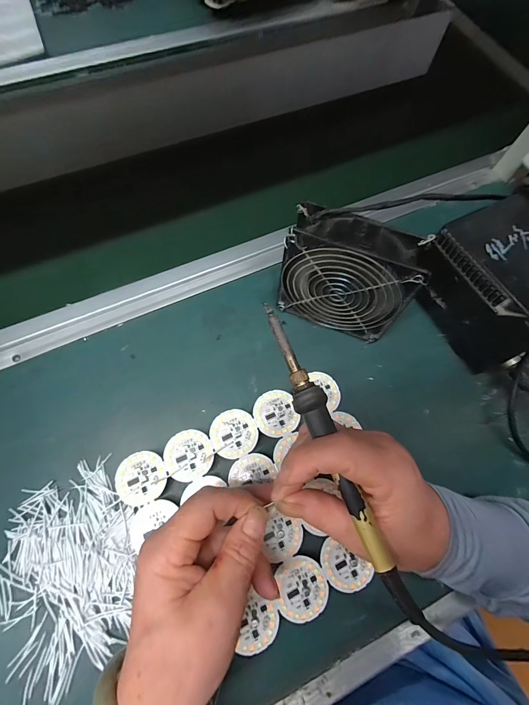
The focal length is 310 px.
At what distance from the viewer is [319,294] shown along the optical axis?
305mm

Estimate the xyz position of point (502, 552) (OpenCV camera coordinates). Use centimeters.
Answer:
(16.2, 13.6, 21.0)

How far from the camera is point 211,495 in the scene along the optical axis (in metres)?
0.197

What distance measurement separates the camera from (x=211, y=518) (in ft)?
0.625

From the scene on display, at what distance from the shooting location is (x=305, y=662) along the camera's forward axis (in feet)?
0.809

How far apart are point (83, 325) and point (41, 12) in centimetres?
62.7

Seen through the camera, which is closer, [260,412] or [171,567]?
[171,567]

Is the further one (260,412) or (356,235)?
(260,412)

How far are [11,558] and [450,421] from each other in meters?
0.427

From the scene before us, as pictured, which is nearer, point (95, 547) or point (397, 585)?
point (397, 585)

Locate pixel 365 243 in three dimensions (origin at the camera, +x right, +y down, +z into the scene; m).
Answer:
(0.080, -0.086, 0.245)

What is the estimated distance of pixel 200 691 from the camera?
0.517ft

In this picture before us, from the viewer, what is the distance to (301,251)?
0.264m

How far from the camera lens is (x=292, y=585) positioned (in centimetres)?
25.1

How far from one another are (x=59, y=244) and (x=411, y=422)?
562mm

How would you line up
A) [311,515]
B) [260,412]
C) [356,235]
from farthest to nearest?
[260,412] > [356,235] > [311,515]

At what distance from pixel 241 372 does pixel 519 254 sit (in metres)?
0.288

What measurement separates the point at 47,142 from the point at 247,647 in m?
0.587

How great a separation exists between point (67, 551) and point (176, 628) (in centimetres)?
16.8

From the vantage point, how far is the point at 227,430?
0.292 metres

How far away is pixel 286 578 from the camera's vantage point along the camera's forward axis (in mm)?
252

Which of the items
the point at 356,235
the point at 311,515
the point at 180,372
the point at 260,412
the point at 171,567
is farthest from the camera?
the point at 180,372

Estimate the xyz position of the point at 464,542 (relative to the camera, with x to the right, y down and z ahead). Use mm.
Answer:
(133, 126, 205)
